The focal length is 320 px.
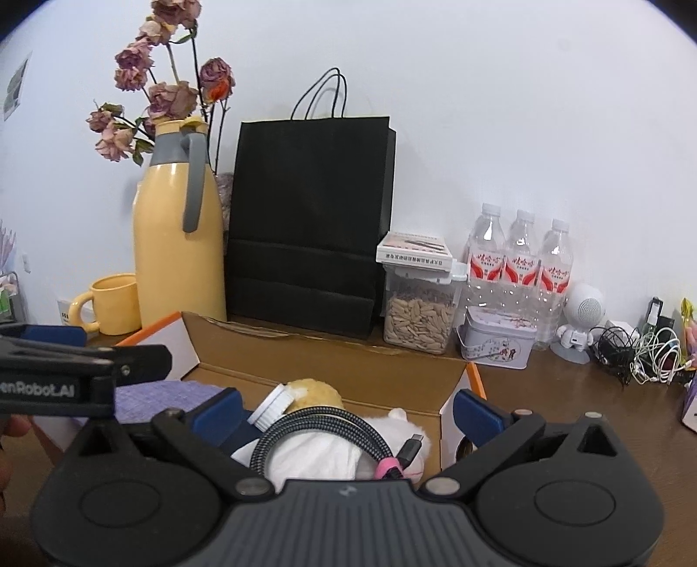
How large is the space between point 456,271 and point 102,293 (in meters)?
0.52

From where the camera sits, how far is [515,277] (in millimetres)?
475

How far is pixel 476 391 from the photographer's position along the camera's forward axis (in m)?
0.25

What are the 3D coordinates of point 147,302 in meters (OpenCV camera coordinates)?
(-0.290, -0.017, 0.404)

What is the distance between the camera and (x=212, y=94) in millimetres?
322

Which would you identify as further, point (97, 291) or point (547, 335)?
point (547, 335)

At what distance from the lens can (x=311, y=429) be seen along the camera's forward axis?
204mm

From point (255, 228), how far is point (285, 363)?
0.26 m

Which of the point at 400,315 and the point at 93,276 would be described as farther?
the point at 93,276

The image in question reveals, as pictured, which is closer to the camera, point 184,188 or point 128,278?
point 184,188

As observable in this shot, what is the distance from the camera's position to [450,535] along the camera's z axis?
0.138ft

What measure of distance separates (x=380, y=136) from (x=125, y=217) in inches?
27.98

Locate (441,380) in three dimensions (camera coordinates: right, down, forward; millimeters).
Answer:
(92, 67, 310)

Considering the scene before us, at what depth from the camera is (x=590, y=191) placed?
432 millimetres

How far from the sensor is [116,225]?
71.0cm

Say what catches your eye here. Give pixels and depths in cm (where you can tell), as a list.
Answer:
- coiled braided cable (306, 425)
- pink tie (386, 469)
- white plush toy (401, 421): 24.3 cm

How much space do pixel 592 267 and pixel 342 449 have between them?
56.5 centimetres

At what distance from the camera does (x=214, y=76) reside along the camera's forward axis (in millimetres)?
347
